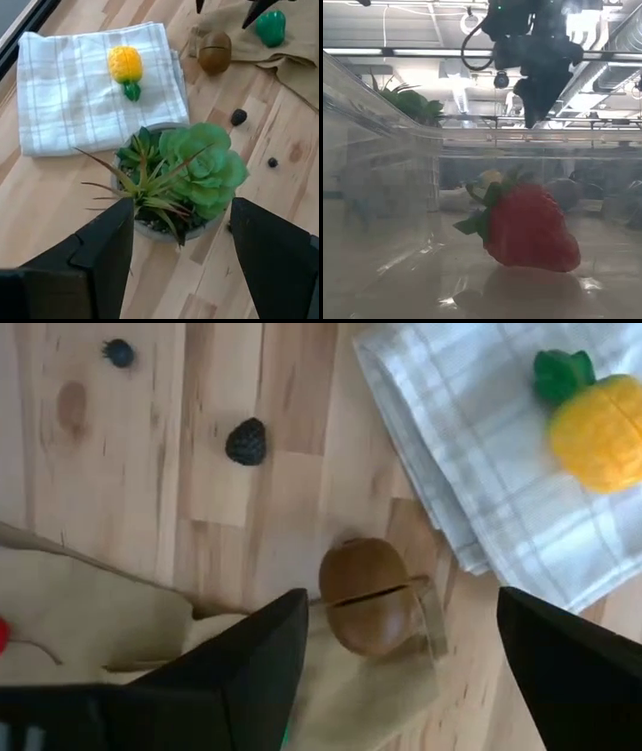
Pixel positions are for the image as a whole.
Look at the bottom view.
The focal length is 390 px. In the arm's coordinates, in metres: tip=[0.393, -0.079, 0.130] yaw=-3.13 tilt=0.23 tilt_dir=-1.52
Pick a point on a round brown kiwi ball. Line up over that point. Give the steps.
Round brown kiwi ball: at (366, 612)
Going straight down, the gripper lands at: (392, 544)
Offset right in the picture: about -0.013 m
Offset up in the picture: about -0.032 m
Picture right, in the arm's axes = (cos(yaw), sin(yaw)) = (cos(-3.13), sin(-3.13)) = (-1.000, -0.012)
Picture up, in the arm's axes = (-sin(yaw), cos(yaw)) = (0.012, -1.000)
Move = offset right * picture right + offset up * picture up = -0.013 * (-1.000, -0.012) + (-0.032) * (0.012, -1.000) = (0.013, 0.032) m
Goal = tip + move = (0.393, -0.079) + (0.013, 0.032) = (0.406, -0.047) m
Length of the move = sqrt(0.013^2 + 0.032^2) = 0.035 m
Lined up already (within 0.02 m)? 0.035 >= 0.02, so no
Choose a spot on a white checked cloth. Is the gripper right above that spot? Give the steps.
White checked cloth: at (518, 479)
Going straight down, the gripper lands at: (392, 544)
Offset right in the picture: about 0.070 m
Offset up in the picture: about 0.037 m
Picture right, in the arm's axes = (cos(yaw), sin(yaw)) = (cos(-3.13), sin(-3.13)) = (-1.000, -0.012)
Picture up, in the arm's axes = (-sin(yaw), cos(yaw)) = (0.012, -1.000)
Move = offset right * picture right + offset up * picture up = 0.070 * (-1.000, -0.012) + 0.037 * (0.012, -1.000) = (-0.070, -0.038) m
Goal = tip + move = (0.393, -0.079) + (-0.070, -0.038) = (0.323, -0.117) m
Length of the move = sqrt((-0.070)^2 + (-0.038)^2) = 0.080 m
Lined up (within 0.02 m)? 0.080 >= 0.02, so no
